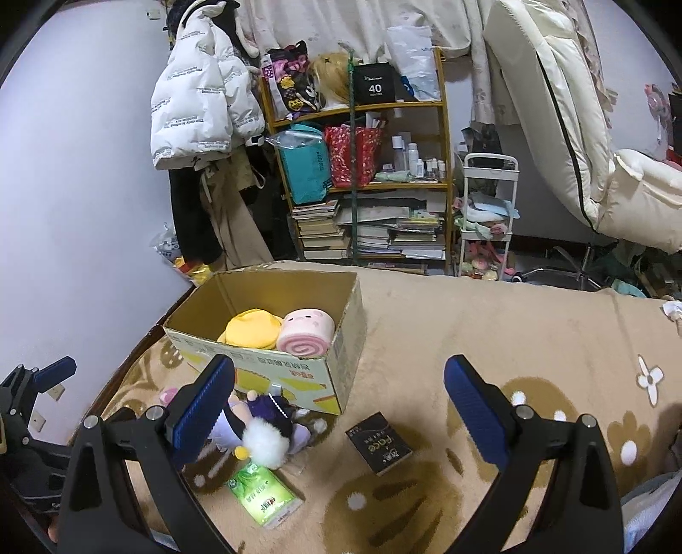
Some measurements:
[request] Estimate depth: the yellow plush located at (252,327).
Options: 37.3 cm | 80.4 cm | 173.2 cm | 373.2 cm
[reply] 37.3 cm
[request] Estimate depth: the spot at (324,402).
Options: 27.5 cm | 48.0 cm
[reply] 27.5 cm
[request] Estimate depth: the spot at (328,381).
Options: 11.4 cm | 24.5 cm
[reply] 24.5 cm
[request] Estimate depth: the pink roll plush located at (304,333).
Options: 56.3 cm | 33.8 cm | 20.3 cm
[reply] 33.8 cm
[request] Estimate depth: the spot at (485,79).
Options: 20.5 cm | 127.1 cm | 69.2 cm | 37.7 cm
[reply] 69.2 cm
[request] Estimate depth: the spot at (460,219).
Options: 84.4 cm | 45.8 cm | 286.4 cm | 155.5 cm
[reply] 84.4 cm
